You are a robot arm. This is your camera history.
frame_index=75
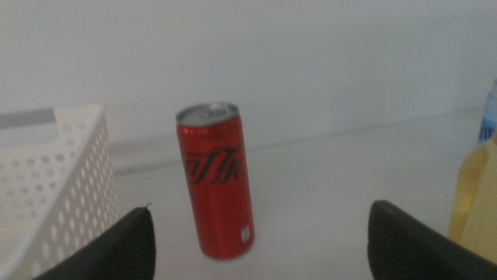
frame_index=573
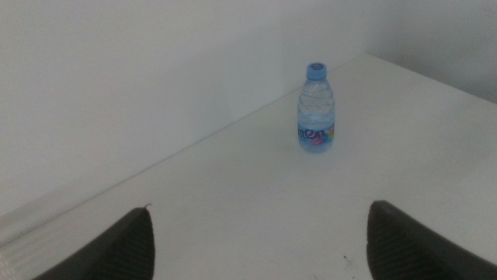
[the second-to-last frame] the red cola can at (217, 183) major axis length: 153 mm
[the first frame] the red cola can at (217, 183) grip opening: 55 mm
